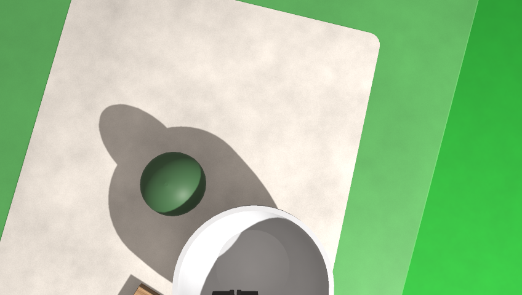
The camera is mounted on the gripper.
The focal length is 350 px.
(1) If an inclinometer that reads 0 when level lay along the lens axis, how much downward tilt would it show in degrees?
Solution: 85°
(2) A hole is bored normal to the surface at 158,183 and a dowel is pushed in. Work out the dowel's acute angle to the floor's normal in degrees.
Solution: 13°
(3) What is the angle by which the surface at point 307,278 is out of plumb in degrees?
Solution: 32°
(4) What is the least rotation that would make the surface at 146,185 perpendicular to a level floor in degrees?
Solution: 48°
